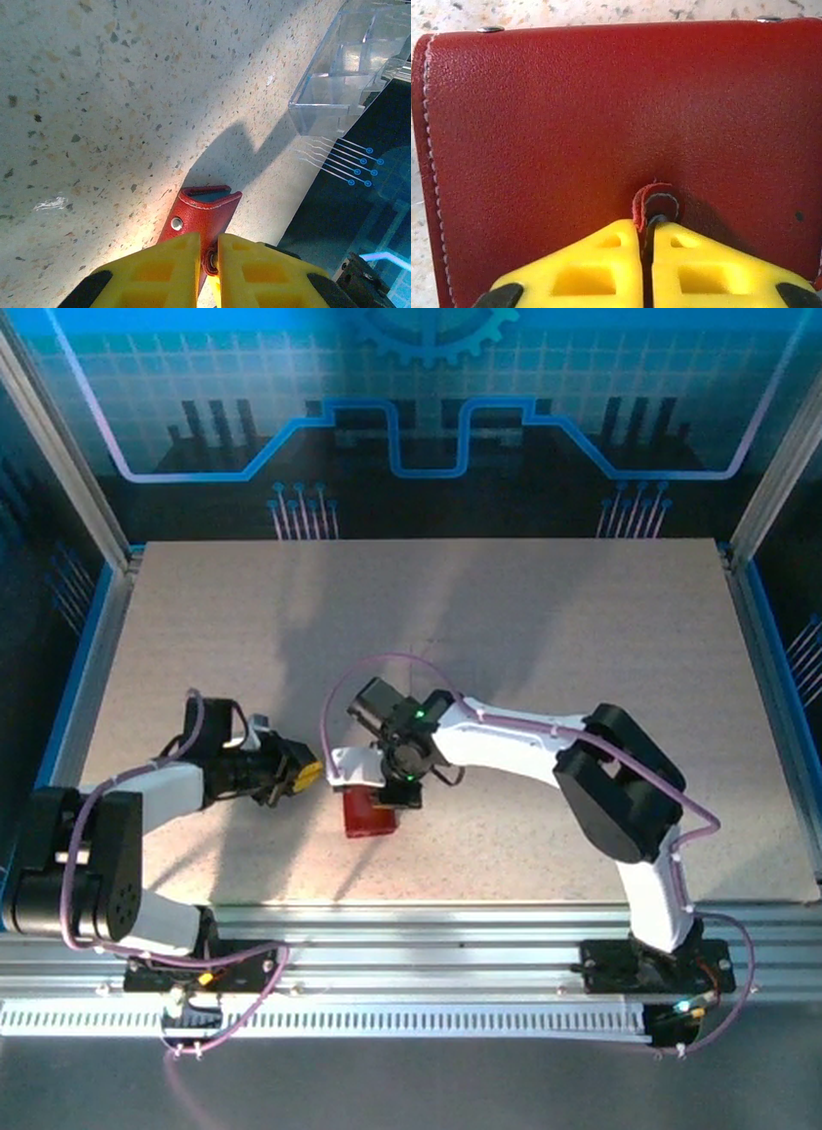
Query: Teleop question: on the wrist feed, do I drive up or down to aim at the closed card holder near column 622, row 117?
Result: Up
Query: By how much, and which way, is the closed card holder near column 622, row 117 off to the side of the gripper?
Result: 6 millimeters to the left
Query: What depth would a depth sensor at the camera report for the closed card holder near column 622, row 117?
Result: 91 millimeters
